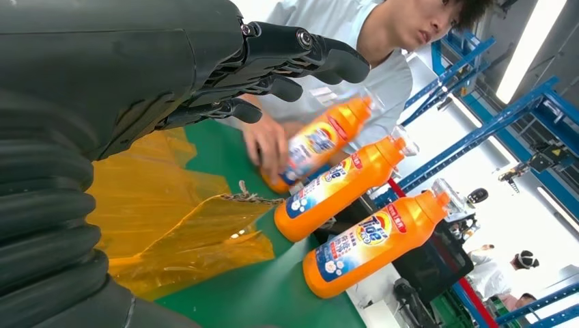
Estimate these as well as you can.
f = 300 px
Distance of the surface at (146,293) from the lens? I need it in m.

0.287 metres

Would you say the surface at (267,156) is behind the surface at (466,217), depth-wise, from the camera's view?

no

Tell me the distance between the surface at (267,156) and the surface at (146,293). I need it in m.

0.386 metres

